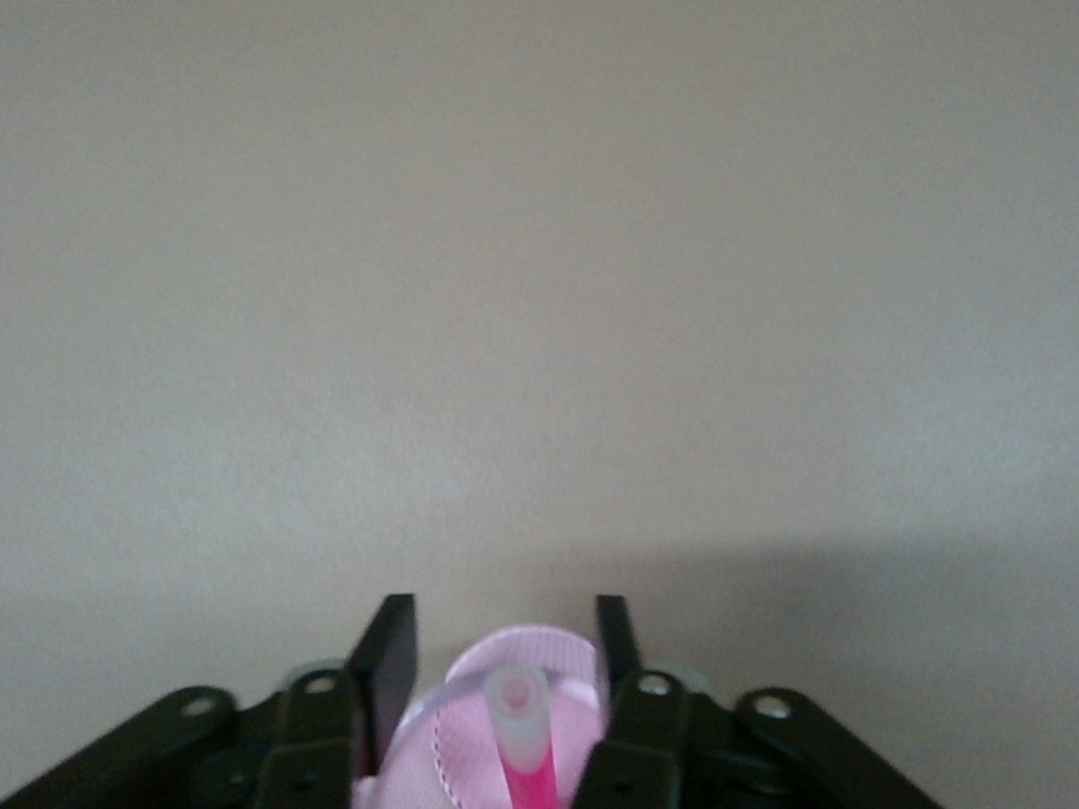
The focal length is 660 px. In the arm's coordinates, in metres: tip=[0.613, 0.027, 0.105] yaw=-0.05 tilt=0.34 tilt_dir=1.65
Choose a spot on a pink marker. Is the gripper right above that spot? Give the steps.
Pink marker: at (526, 752)
Going straight down, the gripper lands at: (503, 658)
Gap right in the image: about 0.007 m
Gap up in the image: about -0.020 m
Image right, in the arm's axes = (cos(yaw), sin(yaw)) = (cos(-0.05), sin(-0.05)) = (0.999, -0.050)
Image up, in the arm's axes = (-sin(yaw), cos(yaw)) = (0.050, 0.999)
Move = gap right * image right + gap up * image up = 0.007 * (0.999, -0.050) + (-0.020) * (0.050, 0.999) = (0.006, -0.020) m
New position = tip + move = (0.613, 0.027) + (0.006, -0.020) = (0.619, 0.007) m
Length of the move = sqrt(0.006^2 + (-0.020)^2) = 0.021 m
Lined up (within 0.02 m)? 0.021 >= 0.02, so no
